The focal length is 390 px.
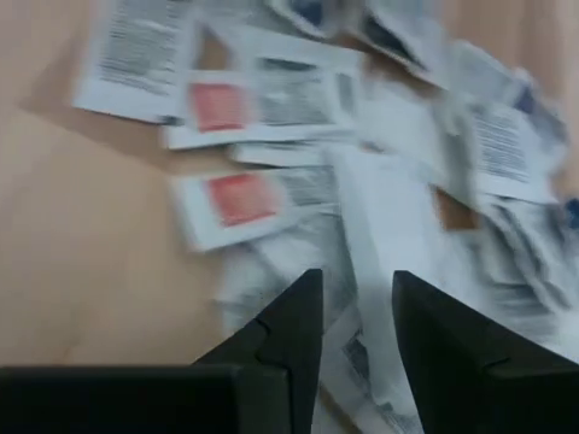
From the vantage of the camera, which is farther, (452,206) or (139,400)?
(452,206)

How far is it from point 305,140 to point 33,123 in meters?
0.08

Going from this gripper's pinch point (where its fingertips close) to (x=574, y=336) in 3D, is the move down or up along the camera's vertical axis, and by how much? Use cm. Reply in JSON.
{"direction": "down", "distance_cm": 2.9}

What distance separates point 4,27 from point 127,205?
6.6cm

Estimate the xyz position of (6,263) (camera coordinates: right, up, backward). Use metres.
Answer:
(-0.070, -0.011, -0.102)

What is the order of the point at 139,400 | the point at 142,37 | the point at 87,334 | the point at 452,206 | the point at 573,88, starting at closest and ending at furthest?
the point at 139,400
the point at 87,334
the point at 142,37
the point at 452,206
the point at 573,88

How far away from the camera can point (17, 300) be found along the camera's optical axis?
100mm

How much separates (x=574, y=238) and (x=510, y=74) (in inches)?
3.51

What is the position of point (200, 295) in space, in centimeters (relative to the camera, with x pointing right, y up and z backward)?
(-2.5, -2.2, -11.3)

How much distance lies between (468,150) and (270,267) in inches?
4.04

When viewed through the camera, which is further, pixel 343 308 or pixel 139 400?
pixel 343 308

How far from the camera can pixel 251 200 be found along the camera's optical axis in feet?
0.40

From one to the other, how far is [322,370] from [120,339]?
0.06 meters

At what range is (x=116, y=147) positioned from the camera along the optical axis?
0.396ft

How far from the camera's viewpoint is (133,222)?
11.4cm

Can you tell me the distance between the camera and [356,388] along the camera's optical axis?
112 mm

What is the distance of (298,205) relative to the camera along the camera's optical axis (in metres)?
0.12

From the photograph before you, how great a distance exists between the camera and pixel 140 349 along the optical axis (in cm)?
10.4

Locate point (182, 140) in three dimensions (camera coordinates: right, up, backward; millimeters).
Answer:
(-33, 24, -125)

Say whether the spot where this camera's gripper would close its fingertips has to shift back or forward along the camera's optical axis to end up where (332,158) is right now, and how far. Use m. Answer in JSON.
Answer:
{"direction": "forward", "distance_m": 0.029}

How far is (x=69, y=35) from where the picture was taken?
5.04 inches

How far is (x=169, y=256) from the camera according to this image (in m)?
0.11

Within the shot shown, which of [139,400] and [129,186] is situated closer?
[139,400]

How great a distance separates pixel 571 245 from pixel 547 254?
23 millimetres

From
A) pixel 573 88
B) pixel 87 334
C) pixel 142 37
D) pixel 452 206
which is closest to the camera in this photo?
pixel 87 334

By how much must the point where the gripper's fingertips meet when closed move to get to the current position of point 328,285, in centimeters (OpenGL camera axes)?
(-0.8, -0.2, -1.1)

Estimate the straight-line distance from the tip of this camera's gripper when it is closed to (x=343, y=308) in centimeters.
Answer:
1.4
